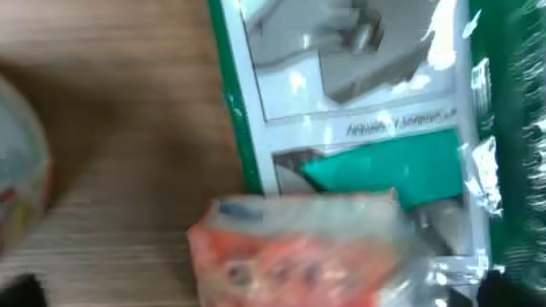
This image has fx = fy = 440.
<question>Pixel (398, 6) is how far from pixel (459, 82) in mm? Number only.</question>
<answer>26</answer>
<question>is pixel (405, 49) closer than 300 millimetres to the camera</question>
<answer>Yes.</answer>
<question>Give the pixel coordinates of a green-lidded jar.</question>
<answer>Not found.</answer>
